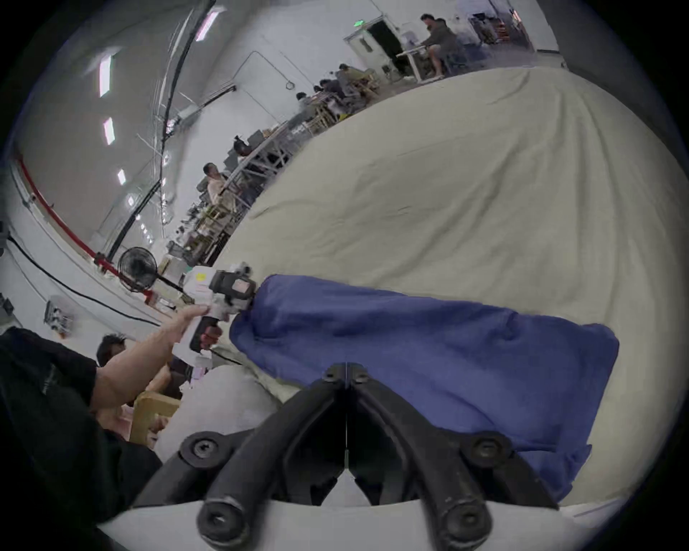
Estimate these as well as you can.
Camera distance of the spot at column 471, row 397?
0.139 meters.
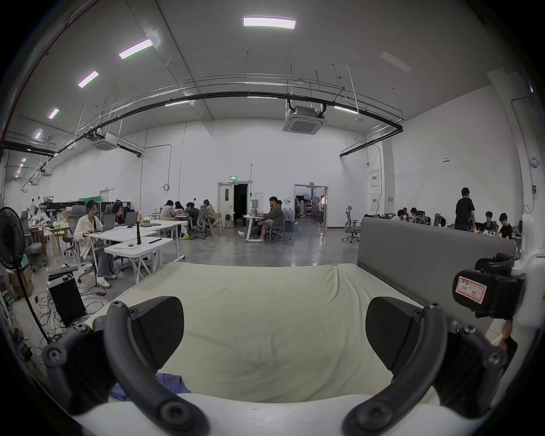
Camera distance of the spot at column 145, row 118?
5.271 meters.
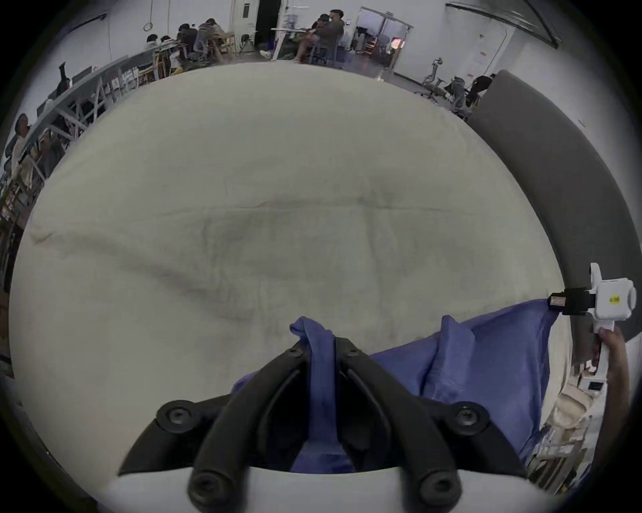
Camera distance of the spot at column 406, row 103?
0.515 meters.
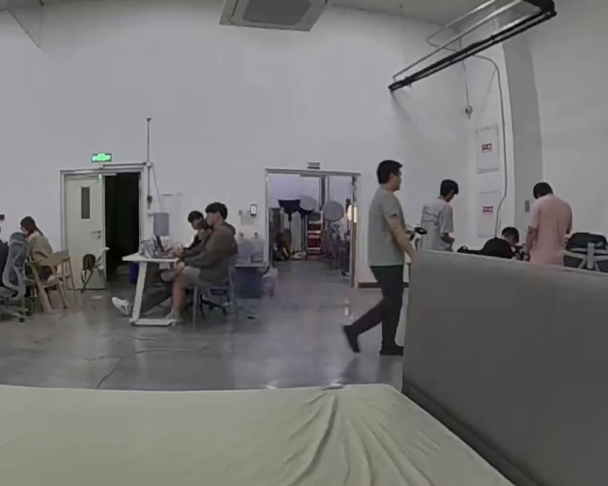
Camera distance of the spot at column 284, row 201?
8.095 meters.
